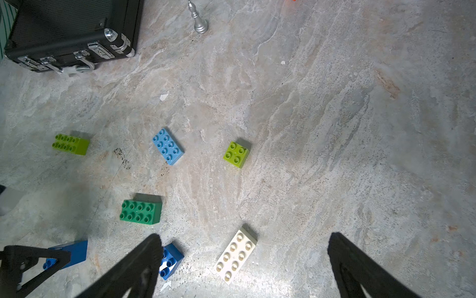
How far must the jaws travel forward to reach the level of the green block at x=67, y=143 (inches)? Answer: 9.7
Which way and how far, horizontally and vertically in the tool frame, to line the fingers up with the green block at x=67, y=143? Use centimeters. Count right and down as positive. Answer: -36.7, 6.1
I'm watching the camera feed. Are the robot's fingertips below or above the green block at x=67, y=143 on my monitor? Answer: below
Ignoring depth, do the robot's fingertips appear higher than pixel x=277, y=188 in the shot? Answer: no
